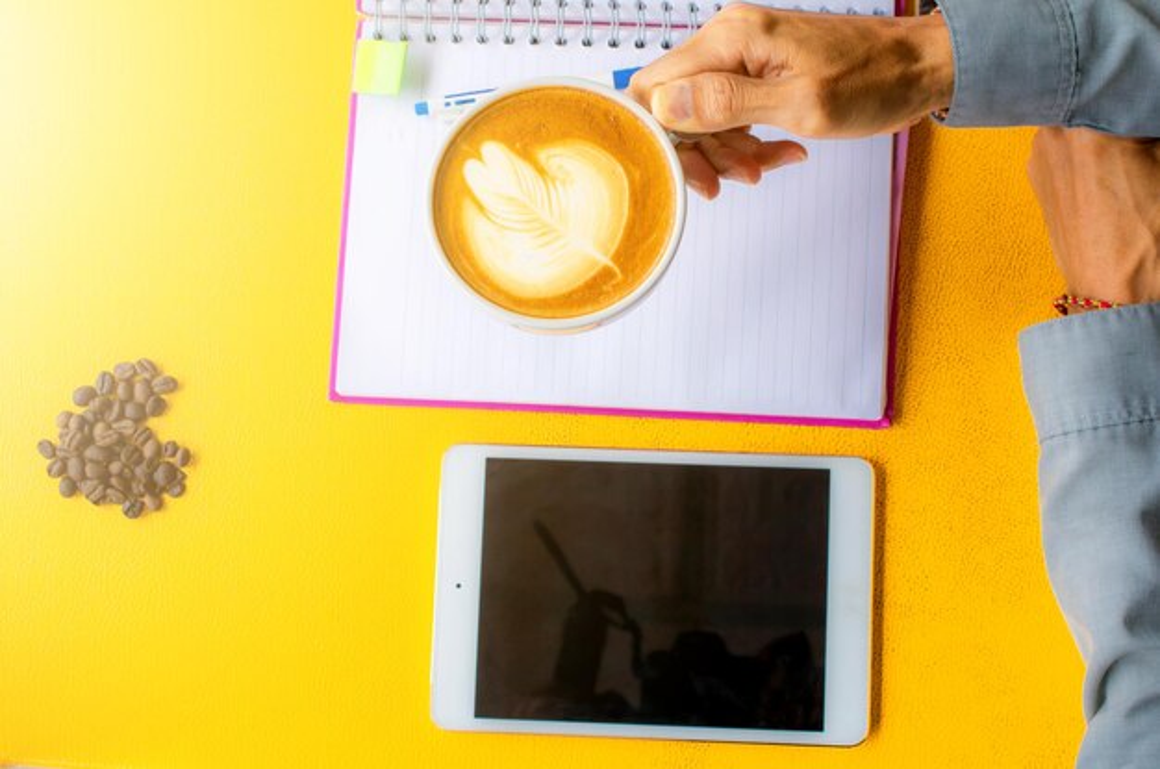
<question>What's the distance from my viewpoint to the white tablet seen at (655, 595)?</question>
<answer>Looks like 69.0 cm.</answer>
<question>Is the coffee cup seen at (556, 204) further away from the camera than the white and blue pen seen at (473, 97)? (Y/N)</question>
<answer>N</answer>
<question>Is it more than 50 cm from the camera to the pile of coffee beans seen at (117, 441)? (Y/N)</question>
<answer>Y</answer>
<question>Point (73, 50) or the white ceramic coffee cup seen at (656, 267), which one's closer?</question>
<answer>The nearer one is the white ceramic coffee cup seen at (656, 267).</answer>
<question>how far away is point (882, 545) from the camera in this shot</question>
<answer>I'd estimate 69.9 cm.</answer>
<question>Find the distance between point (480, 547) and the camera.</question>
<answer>Approximately 69.6 cm.</answer>
